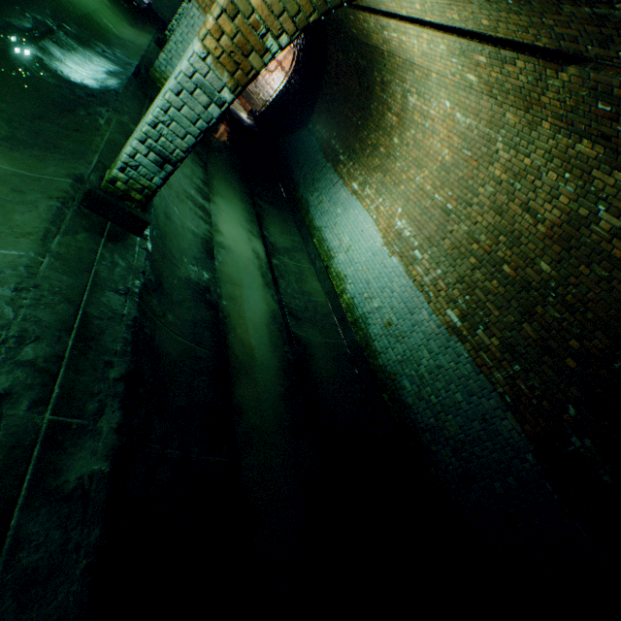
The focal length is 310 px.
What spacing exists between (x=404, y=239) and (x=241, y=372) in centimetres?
463

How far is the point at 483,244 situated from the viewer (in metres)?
5.35

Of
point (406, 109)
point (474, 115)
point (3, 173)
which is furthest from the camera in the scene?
point (406, 109)

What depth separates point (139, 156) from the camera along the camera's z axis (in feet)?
9.87

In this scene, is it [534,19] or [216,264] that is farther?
[216,264]

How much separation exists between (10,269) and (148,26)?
13.5m

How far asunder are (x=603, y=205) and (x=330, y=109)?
9.96 metres

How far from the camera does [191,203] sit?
225 inches

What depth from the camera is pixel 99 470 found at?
6.22 ft

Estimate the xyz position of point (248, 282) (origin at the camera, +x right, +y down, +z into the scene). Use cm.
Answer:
(-118, -53, 593)

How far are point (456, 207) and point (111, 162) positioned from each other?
18.6ft

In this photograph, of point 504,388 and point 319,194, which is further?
point 319,194

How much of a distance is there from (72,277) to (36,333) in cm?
63

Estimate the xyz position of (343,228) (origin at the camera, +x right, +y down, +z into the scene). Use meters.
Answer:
(0.87, -2.20, 8.33)

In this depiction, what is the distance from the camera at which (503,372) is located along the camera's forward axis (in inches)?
181

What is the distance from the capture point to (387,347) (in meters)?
6.05

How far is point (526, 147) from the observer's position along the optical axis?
4379 mm

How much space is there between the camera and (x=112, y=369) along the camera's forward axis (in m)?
2.34

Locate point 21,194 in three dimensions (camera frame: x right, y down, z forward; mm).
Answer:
(-2633, -1058, 2832)

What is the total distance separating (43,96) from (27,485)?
16.6ft

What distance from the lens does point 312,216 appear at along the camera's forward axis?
9461mm

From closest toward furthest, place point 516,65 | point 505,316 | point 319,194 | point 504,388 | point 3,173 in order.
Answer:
point 3,173, point 516,65, point 504,388, point 505,316, point 319,194

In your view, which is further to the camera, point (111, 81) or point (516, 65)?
point (111, 81)
